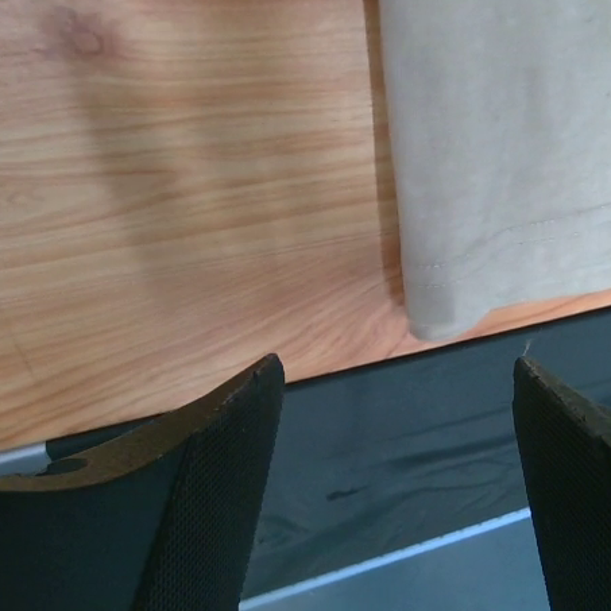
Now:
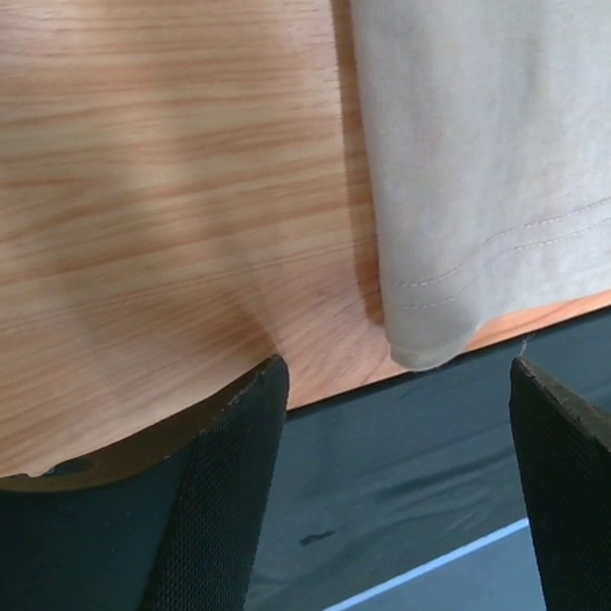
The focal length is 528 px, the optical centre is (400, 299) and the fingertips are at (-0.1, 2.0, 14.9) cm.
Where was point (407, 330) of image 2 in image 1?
[422, 306]
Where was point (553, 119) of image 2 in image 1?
[552, 134]
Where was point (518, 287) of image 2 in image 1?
[523, 278]
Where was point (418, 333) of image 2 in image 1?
[431, 310]
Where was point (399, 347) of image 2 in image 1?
[416, 322]
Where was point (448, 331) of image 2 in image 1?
[458, 310]
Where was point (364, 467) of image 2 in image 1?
[386, 434]
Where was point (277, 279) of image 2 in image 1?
[316, 259]
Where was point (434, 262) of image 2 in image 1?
[445, 248]
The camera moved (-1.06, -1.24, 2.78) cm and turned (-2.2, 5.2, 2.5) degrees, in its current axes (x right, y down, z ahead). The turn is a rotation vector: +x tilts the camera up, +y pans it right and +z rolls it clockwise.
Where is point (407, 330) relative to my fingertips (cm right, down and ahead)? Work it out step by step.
Same point in image 1: (422, 306)
Lens distortion: small
Without the rotation = (422, 306) rotated by (2.2, -5.2, -2.5) degrees = (374, 286)
Disparity in y = 286 - 330 = -44 px
Pixels from centre = 286 - 299 = -13 px
Depth = (focal length * move down - pixels from centre * move ahead) / disparity = (528 * (-1.24) - (-13) * 2.78) / (-44) = (-654.72 - (-36.14)) / (-44) = -618.58 / (-44) = 14.1 cm
Right of the camera = (x - centre x) * depth / focal length = (407 - 400) * 14.1 / 528 = 0.2 cm
Down from the camera = (y - centre y) * depth / focal length = (330 - 299) * 14.1 / 528 = 0.8 cm
From the fingertips = (right, down, depth) - fingertips = (0.2, 0.8, 14.1) - (-0.1, 2.0, 14.9) = (0.3, -1.2, -0.8) cm
Between the fingers? maybe
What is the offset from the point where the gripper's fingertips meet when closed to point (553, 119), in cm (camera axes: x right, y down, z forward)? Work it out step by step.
Same point in image 1: (552, 134)
Lens distortion: small
Without the rotation = (552, 134) rotated by (2.2, -5.2, -2.5) degrees = (495, 110)
Disparity in x = 495 - 553 = -58 px
Pixels from centre = 495 - 400 = 95 px
Depth = (focal length * move right - pixels from centre * move ahead) / disparity = (528 * (-1.06) - 95 * 2.78) / (-58) = (-559.68 - 264.1) / (-58) = -823.78 / (-58) = 14.2 cm
Right of the camera = (x - centre x) * depth / focal length = (553 - 400) * 14.2 / 528 = 4.1 cm
Down from the camera = (y - centre y) * depth / focal length = (119 - 299) * 14.2 / 528 = -4.8 cm
From the fingertips = (right, down, depth) - fingertips = (4.1, -4.8, 14.2) - (-0.1, 2.0, 14.9) = (4.2, -6.8, -0.7) cm
Between the fingers? no
